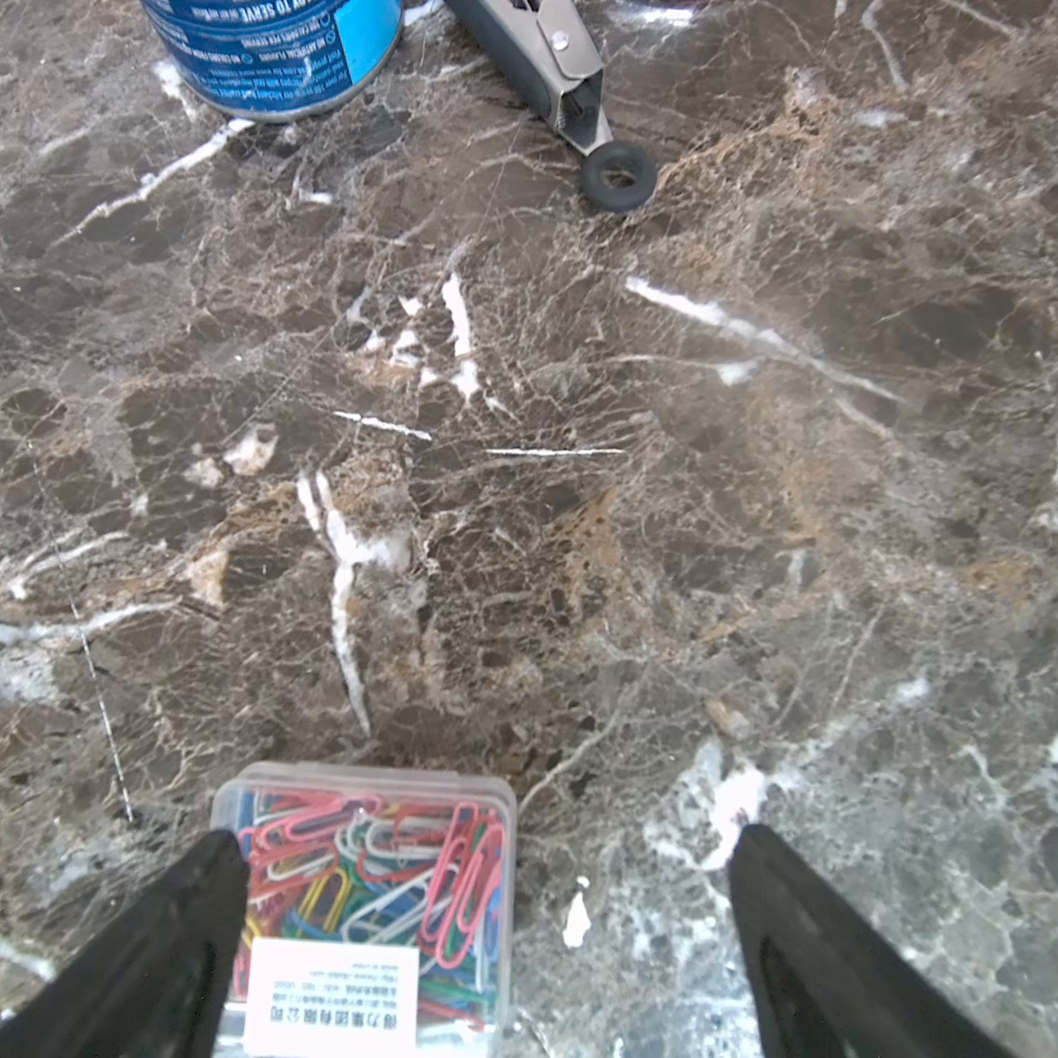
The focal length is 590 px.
- Do you know how wide the small black wheel is?
- 0.9 inches
- Which is nearer to us in this shot, the small black wheel or the box?
- the box
